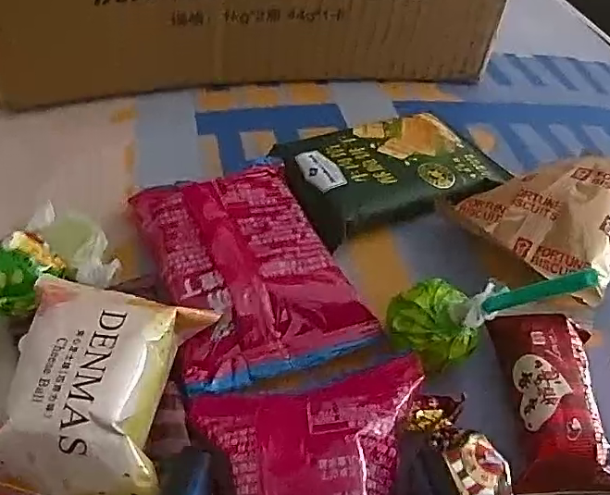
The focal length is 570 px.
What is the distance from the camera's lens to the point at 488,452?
0.117 meters

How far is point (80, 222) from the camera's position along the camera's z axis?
0.169m

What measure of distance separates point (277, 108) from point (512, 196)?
0.352 feet

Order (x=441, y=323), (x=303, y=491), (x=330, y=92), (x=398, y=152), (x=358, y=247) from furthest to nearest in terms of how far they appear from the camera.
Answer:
(x=330, y=92), (x=398, y=152), (x=358, y=247), (x=441, y=323), (x=303, y=491)

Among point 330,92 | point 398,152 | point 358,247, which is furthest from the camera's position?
point 330,92

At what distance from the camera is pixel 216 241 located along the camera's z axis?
0.525 feet

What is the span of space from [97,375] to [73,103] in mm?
167

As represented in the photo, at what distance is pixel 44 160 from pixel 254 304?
117mm

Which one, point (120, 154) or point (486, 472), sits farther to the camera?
point (120, 154)

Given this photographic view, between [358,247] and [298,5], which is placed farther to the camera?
[298,5]

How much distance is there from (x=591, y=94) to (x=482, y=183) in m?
0.141

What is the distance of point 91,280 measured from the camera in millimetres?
157

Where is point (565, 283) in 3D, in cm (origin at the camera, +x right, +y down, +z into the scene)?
(7.2, 0.8, 14.6)

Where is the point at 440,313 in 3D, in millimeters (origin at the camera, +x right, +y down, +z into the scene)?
(35, 16, 143)

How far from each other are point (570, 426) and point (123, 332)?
10.7 centimetres

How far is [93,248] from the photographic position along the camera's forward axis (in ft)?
0.531

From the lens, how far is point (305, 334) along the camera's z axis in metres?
0.149

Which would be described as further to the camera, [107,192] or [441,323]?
[107,192]

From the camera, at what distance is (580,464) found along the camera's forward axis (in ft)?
0.394

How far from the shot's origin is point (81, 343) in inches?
4.42

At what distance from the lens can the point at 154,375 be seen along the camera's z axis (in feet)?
0.374

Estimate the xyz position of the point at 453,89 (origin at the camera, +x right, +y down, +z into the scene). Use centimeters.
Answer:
(7.1, -7.8, 26.2)

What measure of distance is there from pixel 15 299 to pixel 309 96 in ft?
0.501
